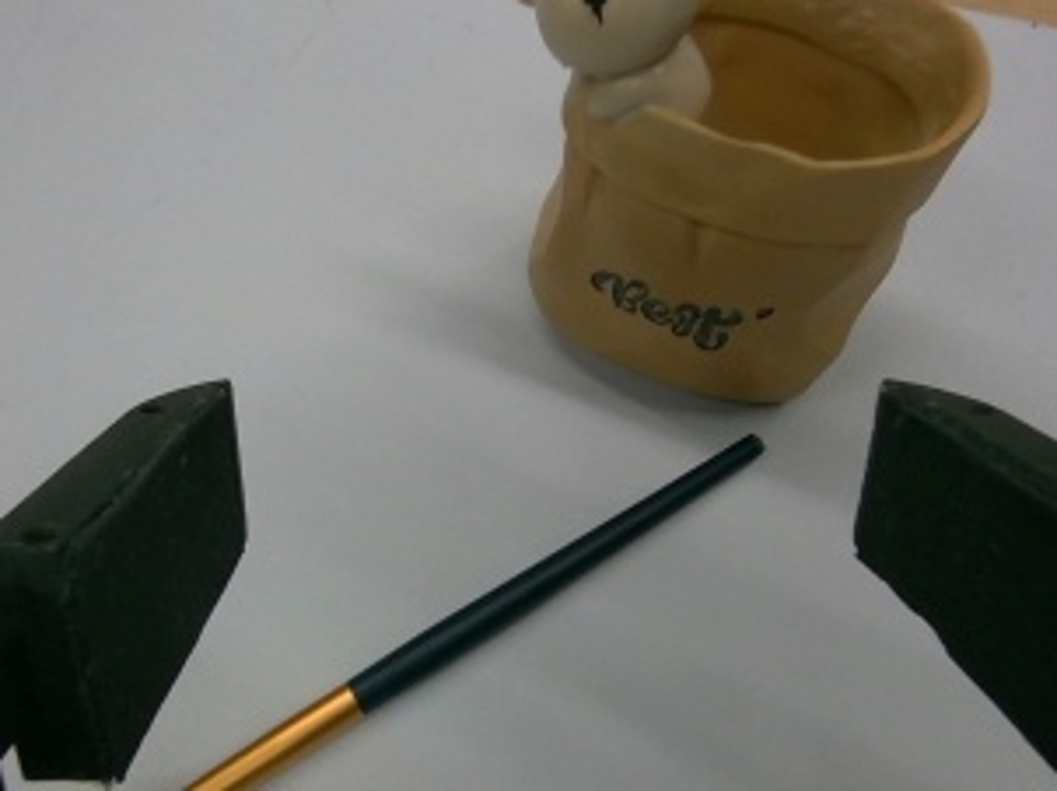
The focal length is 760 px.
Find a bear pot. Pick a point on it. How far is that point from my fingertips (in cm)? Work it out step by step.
Where the fingertips would meet: at (541, 414), depth ≈ 11.2 cm
Bear pot: at (757, 197), depth ≈ 13.5 cm
Ahead = object depth - fingertip depth = 13.5 - 11.2 = 2.3 cm
Right of the fingertips ≈ 4.0 cm
Down from the fingertips ≈ -3.7 cm
Total distance = √(ahead² + right² + down²) = √(2.3² + 4.0² + (-3.7)²) = 5.9 cm
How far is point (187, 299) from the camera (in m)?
0.217
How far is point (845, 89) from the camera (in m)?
0.170
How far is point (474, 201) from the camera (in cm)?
23.5
